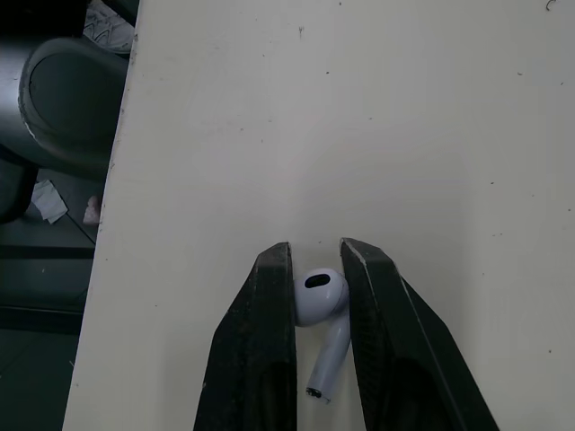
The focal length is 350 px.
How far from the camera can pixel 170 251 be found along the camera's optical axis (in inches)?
4.21

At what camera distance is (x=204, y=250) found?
107mm

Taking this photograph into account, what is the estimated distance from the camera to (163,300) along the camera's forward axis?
0.348 ft

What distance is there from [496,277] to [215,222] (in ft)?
0.28

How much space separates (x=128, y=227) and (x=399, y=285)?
0.08m

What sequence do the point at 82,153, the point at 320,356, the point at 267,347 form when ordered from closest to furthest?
the point at 267,347 → the point at 320,356 → the point at 82,153

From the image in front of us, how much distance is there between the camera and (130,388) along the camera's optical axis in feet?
0.34

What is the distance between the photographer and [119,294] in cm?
10.6

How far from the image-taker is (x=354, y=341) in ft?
0.28

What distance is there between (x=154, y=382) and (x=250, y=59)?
4.03 inches

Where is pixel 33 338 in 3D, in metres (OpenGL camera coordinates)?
(-0.565, -0.270, -0.778)

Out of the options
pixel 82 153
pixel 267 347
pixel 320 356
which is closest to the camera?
pixel 267 347

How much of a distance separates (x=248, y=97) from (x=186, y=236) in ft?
0.15

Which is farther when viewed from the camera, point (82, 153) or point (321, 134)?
point (82, 153)

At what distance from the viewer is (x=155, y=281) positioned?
10.7 centimetres

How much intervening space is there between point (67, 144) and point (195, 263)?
18.3cm

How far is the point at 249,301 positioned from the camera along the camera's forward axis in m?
0.07

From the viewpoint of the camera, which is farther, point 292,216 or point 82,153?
point 82,153

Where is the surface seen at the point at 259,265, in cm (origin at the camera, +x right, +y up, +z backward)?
(-0.7, -1.1, -8.1)

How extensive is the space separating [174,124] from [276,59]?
3.8 cm

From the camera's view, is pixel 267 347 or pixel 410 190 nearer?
pixel 267 347

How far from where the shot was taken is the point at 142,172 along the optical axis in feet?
0.36

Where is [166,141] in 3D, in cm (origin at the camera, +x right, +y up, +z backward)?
(-3.8, 2.3, -10.9)
